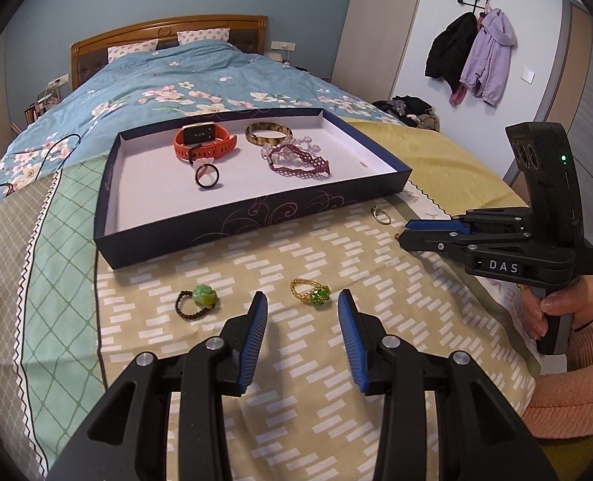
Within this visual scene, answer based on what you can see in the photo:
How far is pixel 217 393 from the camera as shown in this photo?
59 mm

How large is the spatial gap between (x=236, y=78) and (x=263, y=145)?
3.127ft

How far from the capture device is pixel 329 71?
2.194 m

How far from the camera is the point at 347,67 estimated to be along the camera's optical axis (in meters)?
1.992

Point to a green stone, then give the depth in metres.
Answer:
[315, 294], 0.147 metres

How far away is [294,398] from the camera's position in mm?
107

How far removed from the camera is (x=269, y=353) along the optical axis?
0.403 feet

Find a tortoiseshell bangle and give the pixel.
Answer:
(269, 134)

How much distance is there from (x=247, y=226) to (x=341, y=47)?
2.751m

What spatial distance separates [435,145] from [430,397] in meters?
0.473

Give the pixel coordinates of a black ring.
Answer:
(207, 175)

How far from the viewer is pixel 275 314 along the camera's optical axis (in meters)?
0.140

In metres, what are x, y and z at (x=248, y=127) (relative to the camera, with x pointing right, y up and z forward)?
(-0.063, 0.146, 0.286)

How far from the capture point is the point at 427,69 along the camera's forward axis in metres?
1.213

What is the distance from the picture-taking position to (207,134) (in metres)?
0.258

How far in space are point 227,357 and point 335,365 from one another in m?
0.073

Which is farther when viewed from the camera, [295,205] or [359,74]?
[359,74]

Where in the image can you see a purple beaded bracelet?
(300, 164)

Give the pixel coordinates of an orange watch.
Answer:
(204, 140)

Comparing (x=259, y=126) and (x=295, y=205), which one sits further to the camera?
(x=259, y=126)

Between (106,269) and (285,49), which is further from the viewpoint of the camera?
(285,49)

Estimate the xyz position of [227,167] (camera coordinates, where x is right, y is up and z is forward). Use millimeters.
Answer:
(-72, 75, 234)

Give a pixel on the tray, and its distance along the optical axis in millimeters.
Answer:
(221, 230), 165 millimeters
